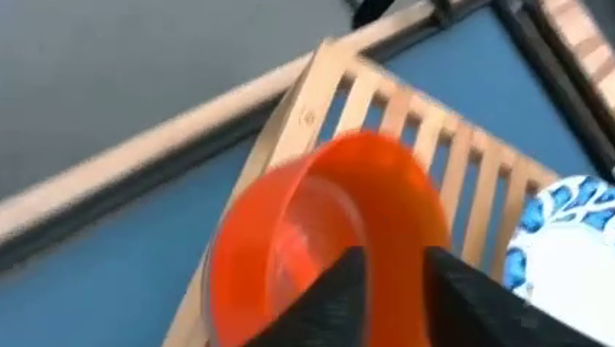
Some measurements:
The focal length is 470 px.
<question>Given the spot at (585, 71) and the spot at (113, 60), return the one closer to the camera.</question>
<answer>The spot at (585, 71).</answer>
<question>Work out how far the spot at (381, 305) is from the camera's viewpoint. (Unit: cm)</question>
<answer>20.8cm.</answer>
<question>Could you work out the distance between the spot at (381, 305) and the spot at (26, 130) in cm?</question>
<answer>117.0cm.</answer>
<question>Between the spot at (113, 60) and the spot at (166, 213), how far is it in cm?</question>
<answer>99.7cm.</answer>
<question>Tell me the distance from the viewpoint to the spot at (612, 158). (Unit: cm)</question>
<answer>61.7cm.</answer>
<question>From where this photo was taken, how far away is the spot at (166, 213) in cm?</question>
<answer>40.8cm.</answer>
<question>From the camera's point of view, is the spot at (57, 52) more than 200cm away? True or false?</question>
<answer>False.</answer>
